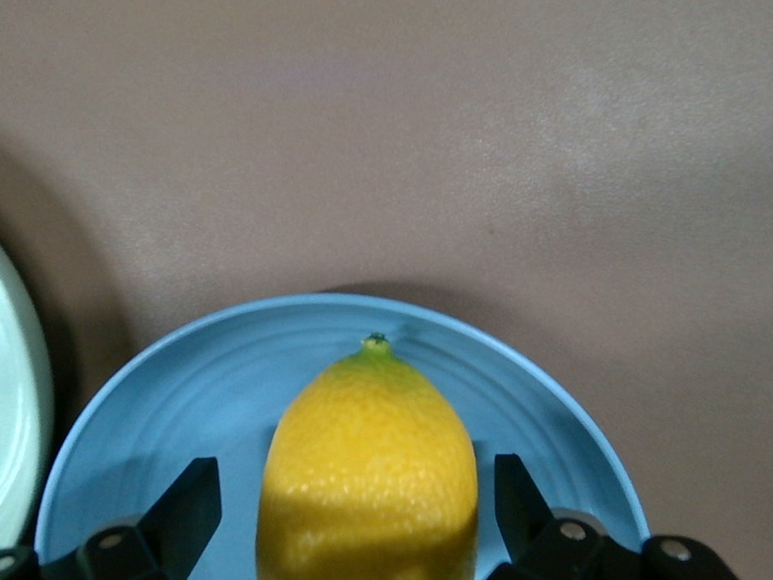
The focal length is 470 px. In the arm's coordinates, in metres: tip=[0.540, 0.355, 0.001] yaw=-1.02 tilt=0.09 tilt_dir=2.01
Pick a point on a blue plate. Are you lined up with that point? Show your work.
Blue plate: pixel (210, 389)
Where the gripper would land: (360, 456)
Offset right in the image: about -0.048 m
Offset up in the image: about 0.028 m
Image right, in the arm's axes = (cos(yaw), sin(yaw)) = (cos(-1.02), sin(-1.02)) = (0.523, -0.852)
Image up, in the arm's axes = (-sin(yaw), cos(yaw)) = (0.852, 0.523)
Move = offset right * image right + offset up * image up = -0.048 * (0.523, -0.852) + 0.028 * (0.852, 0.523) = (-0.001, 0.056) m
New position = tip + move = (0.540, 0.355) + (-0.001, 0.056) = (0.539, 0.411) m
Length of the move = sqrt((-0.001)^2 + 0.056^2) = 0.056 m
Lined up (within 0.02 m)? 0.056 >= 0.02, so no
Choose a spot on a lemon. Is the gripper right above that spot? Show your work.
Lemon: pixel (368, 494)
Where the gripper would land: (360, 456)
Offset right in the image: about 0.011 m
Offset up in the image: about 0.019 m (as if seen from straight overhead; perspective puts the point's pixel below the landing spot)
Image right, in the arm's axes = (cos(yaw), sin(yaw)) = (cos(-1.02), sin(-1.02)) = (0.523, -0.852)
Image up, in the arm's axes = (-sin(yaw), cos(yaw)) = (0.852, 0.523)
Move = offset right * image right + offset up * image up = 0.011 * (0.523, -0.852) + 0.019 * (0.852, 0.523) = (0.022, 0.001) m
New position = tip + move = (0.540, 0.355) + (0.022, 0.001) = (0.562, 0.356) m
Length of the move = sqrt(0.022^2 + 0.001^2) = 0.022 m
Lined up (within 0.02 m)? 0.022 >= 0.02, so no
